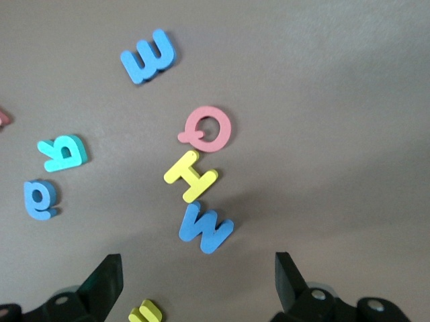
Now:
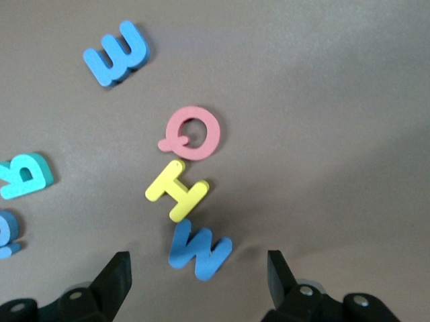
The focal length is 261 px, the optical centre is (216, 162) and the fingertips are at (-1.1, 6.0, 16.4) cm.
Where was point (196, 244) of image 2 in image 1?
[203, 223]
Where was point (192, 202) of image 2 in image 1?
[202, 187]
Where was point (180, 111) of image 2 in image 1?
[198, 110]
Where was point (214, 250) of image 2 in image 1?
[218, 229]
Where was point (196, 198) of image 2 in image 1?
[206, 184]
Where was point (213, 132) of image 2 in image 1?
[225, 129]
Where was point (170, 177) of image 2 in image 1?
[186, 164]
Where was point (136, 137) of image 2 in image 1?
[159, 129]
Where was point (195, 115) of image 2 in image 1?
[211, 114]
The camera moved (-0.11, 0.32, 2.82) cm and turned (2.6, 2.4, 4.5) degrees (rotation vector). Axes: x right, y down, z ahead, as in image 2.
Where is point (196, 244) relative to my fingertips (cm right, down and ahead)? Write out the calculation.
Match in image 1: (203, 223)
Lens distortion: small
Corrected for the turn = (203, 223) rotated by (-2.6, -2.4, -4.5) degrees = (197, 237)
Shift in y = 237 − 244 = -7 px, too small to triangulate
Estimated depth ≈ 16.6 cm
Right of the camera = (x − centre x) × depth ÷ focal length = (196 − 216) × 16.6 ÷ 261 = -1.3 cm
Down from the camera = (y − centre y) × depth ÷ focal length = (244 − 162) × 16.6 ÷ 261 = 5.2 cm
From the fingertips = (right, down, depth) − fingertips = (-1.3, 5.2, 16.6) − (-1.1, 6.0, 16.4) = (-0.2, -0.8, 0.2) cm
Would the fingertips close on that exact spot? yes
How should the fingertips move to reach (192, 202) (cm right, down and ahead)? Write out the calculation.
Match in image 1: (202, 187)
Lens distortion: small
Corrected for the turn = (202, 187) rotated by (-2.6, -2.4, -4.5) degrees = (193, 201)
Shift in x = 193 − 192 = 1 px, too small to triangulate
Estimated depth ≈ 16.1 cm
Right of the camera = (x − centre x) × depth ÷ focal length = (192 − 216) × 16.1 ÷ 261 = -1.5 cm
Down from the camera = (y − centre y) × depth ÷ focal length = (202 − 162) × 16.1 ÷ 261 = 2.5 cm
From the fingertips = (right, down, depth) − fingertips = (-1.5, 2.5, 16.1) − (-1.1, 6.0, 16.4) = (-0.4, -3.5, -0.3) cm
Would the fingertips close on that exact spot? no
